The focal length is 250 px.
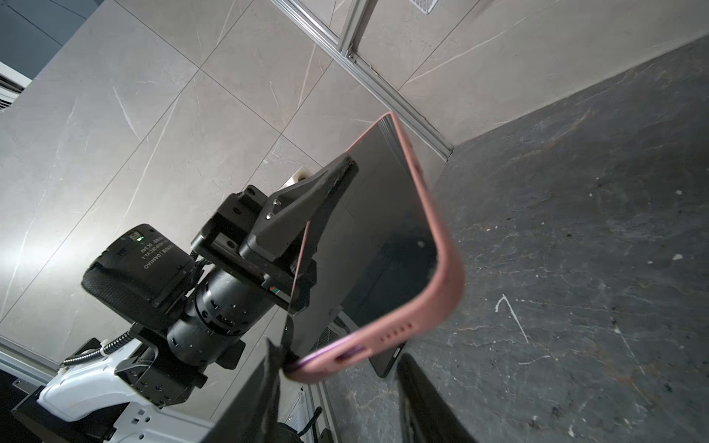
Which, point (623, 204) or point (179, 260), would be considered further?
point (623, 204)

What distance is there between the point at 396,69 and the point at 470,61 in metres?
0.200

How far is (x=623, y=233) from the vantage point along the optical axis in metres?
0.261

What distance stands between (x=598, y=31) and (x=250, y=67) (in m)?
0.710

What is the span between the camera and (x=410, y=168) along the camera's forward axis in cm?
9.9

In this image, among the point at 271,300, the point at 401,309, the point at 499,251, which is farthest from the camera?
the point at 499,251

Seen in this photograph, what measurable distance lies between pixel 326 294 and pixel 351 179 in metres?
0.079

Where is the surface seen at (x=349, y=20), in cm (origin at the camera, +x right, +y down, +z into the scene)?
(2.5, -45.5, 59.8)

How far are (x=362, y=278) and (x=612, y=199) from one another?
37.6 cm

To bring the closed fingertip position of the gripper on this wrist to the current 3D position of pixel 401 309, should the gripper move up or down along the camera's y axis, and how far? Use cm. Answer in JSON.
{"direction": "up", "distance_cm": 3.0}

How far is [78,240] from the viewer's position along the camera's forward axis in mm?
582

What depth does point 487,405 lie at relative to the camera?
0.278 meters

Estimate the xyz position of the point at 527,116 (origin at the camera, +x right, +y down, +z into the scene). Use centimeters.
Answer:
(39.1, -20.4, 51.2)

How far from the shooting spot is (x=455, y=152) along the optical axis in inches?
27.76

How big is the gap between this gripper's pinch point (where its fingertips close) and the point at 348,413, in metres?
0.478

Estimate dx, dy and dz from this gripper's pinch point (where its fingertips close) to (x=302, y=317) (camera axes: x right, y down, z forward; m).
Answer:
(-0.013, -0.016, 0.001)

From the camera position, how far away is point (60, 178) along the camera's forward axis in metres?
0.575

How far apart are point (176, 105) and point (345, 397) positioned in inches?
29.82

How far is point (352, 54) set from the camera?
70.6cm

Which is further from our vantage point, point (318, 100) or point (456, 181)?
point (318, 100)

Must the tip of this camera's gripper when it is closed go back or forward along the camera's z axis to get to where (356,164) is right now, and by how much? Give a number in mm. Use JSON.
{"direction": "forward", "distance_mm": 67}

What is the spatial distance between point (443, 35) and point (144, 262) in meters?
0.639

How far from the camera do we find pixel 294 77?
0.700 m

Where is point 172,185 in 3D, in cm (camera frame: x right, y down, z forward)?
(-42.1, -8.7, 62.7)

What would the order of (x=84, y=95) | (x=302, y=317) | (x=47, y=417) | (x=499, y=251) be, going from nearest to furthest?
(x=302, y=317)
(x=47, y=417)
(x=499, y=251)
(x=84, y=95)

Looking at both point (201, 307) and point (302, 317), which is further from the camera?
point (201, 307)

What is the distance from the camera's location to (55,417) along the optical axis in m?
0.249
